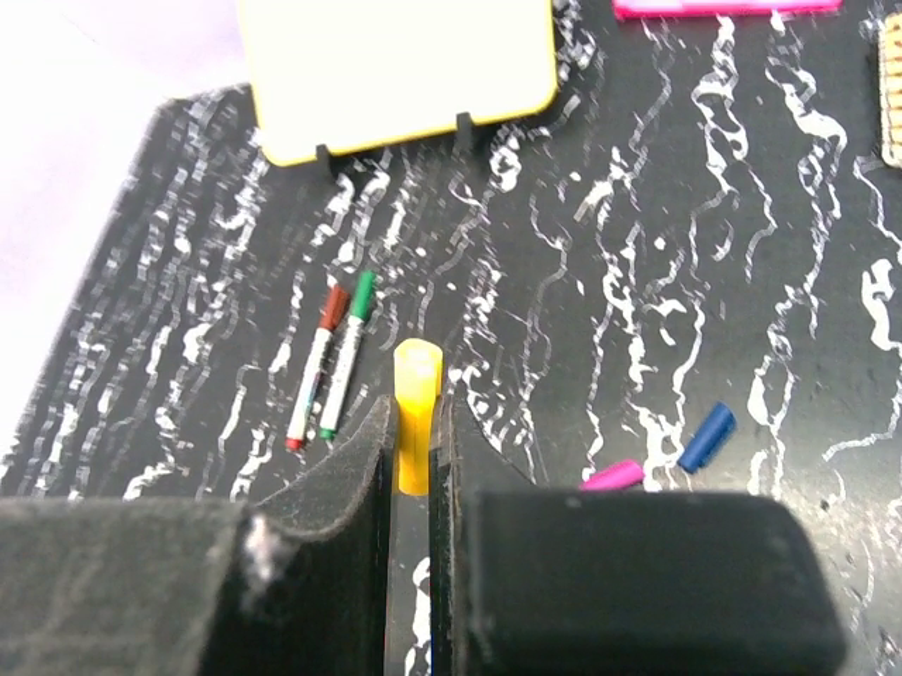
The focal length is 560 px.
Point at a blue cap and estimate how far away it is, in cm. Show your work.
Position in the image: (719, 426)
Endpoints: (686, 469), (729, 410)
Size in the image = √((729 - 686)² + (469 - 410)²) = 73 px
True size ≈ 4.1 cm
Distance = focal length × true size / size in the image = 560 × 4.1 / 73 = 31.5 cm
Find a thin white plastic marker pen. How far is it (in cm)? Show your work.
Position in the image: (348, 348)
Endpoints: (325, 438), (369, 272)
Size in the image = √((369 - 325)² + (438 - 272)²) = 172 px
True size ≈ 14.1 cm
Distance = focal length × true size / size in the image = 560 × 14.1 / 172 = 45.9 cm
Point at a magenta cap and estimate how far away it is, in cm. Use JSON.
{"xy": [622, 475], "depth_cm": 31.7}
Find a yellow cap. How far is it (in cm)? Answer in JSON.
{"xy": [417, 358], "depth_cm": 13.8}
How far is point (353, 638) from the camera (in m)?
0.070
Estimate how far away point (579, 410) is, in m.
0.353
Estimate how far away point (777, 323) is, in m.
0.320
